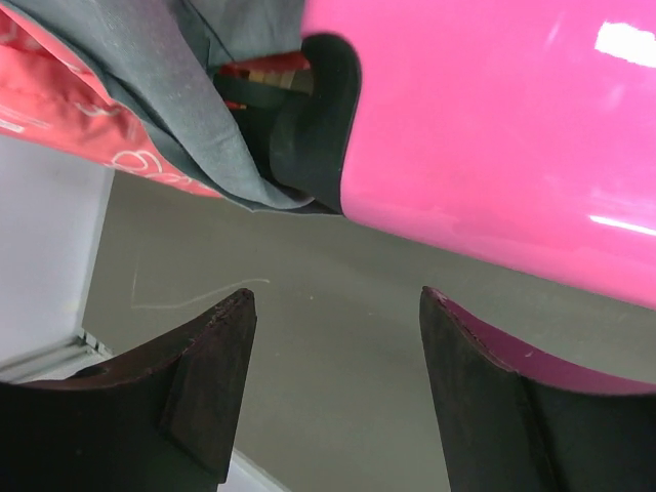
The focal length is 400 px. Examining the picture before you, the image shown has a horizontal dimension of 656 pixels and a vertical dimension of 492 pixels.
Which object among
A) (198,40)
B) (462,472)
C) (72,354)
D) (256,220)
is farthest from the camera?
(72,354)

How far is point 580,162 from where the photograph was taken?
13.4 centimetres

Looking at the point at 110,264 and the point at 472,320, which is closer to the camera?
the point at 472,320

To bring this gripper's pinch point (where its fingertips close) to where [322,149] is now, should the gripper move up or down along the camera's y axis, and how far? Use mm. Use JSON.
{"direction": "up", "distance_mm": 61}

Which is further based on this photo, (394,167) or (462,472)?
(394,167)

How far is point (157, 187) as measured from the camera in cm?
51.5

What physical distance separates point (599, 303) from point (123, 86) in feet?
1.209

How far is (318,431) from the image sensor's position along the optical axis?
46.3cm

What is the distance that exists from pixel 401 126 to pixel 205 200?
0.375 metres

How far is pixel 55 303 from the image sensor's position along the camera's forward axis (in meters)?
0.589

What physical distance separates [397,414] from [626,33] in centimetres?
38.5

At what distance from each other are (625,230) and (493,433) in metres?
0.095

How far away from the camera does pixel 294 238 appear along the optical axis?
44.0 centimetres

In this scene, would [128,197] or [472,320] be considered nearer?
[472,320]

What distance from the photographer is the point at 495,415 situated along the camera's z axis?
77 mm

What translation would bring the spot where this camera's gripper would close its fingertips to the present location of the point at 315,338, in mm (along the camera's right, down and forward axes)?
(-21, 84, 298)

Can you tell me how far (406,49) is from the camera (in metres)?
0.151

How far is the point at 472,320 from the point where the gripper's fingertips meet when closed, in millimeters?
55

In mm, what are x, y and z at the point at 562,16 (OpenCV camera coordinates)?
(74, -74, 128)

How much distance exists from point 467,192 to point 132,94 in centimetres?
13.5

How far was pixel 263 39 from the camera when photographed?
205 mm

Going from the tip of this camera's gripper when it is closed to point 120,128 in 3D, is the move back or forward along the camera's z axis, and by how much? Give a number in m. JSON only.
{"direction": "forward", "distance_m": 0.081}

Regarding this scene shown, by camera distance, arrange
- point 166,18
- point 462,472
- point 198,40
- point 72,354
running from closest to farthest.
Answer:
point 462,472 < point 166,18 < point 198,40 < point 72,354

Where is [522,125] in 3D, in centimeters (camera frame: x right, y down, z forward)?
(6.6, -4.2, 13.9)

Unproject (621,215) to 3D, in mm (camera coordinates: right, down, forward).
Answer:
(96, -10, 132)

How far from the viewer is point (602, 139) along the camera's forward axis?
13.0cm

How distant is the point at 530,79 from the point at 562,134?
22 mm
